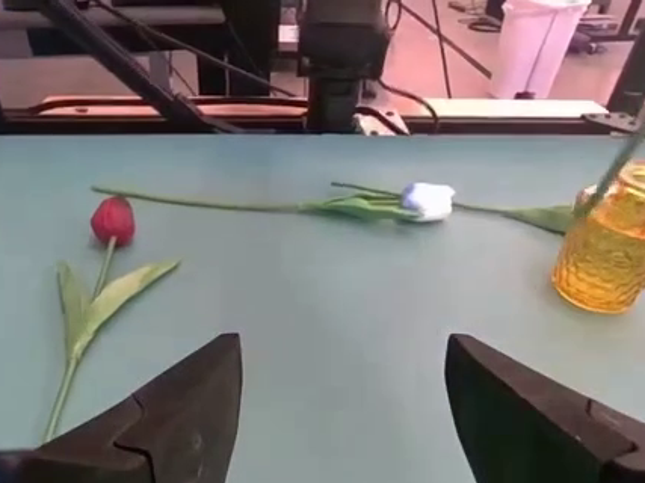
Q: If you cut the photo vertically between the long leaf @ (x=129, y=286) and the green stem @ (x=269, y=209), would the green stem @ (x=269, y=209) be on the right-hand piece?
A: yes
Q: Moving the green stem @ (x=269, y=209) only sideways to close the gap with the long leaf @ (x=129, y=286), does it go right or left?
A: left
